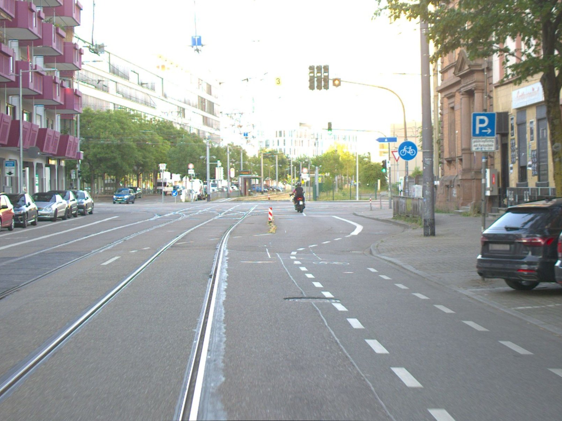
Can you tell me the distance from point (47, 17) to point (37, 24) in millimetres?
2354

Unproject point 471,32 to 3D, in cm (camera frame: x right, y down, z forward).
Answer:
(313, -291, 1980)

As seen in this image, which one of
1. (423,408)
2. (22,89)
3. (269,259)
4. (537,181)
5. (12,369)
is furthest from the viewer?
(22,89)

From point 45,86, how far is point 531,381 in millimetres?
50355

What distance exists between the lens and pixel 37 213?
51208 mm

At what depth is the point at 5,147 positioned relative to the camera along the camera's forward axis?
5657 centimetres

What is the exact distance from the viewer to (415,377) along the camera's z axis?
9902 mm

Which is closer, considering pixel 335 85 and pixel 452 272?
pixel 452 272

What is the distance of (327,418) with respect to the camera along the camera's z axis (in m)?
8.03

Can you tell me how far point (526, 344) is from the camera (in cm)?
1230

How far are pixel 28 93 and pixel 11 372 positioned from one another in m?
52.3

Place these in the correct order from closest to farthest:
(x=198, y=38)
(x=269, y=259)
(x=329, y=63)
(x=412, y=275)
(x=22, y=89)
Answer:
1. (x=412, y=275)
2. (x=269, y=259)
3. (x=198, y=38)
4. (x=329, y=63)
5. (x=22, y=89)

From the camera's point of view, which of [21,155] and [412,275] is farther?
[21,155]

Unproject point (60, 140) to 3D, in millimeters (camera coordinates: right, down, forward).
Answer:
(-11895, -3742, 64666)

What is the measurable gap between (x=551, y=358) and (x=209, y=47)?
2490 centimetres

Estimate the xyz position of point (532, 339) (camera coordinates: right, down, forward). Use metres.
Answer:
(2.67, 1.36, 12.84)

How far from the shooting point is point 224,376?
31.7ft

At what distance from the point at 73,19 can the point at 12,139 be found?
23.2 metres

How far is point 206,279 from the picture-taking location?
1970 cm

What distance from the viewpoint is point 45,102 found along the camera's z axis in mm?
67513

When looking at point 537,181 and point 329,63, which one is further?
point 329,63

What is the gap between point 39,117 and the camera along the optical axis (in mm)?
67187

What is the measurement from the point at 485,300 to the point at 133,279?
5.87 m
